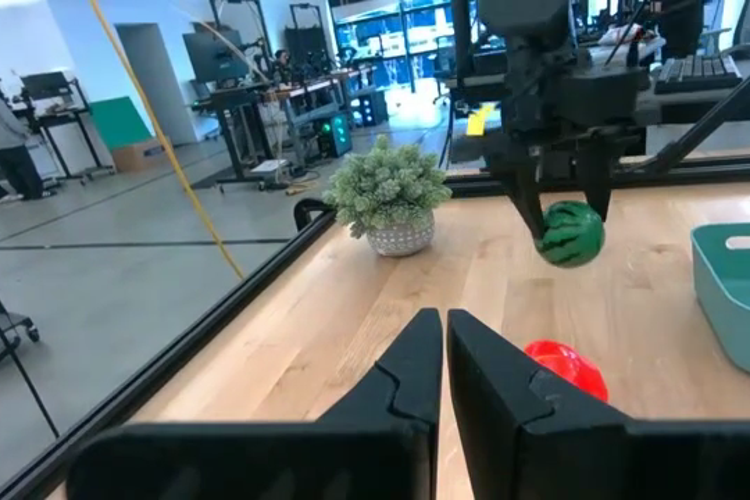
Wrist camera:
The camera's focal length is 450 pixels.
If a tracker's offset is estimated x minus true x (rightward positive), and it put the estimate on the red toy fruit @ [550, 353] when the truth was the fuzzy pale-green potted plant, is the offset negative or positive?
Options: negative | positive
positive
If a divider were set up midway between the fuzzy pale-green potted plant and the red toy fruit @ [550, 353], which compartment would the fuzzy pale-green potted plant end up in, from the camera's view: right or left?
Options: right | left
left
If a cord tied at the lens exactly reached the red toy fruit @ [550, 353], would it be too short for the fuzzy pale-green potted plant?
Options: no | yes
yes
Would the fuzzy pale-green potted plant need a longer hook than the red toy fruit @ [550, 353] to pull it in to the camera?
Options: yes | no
yes
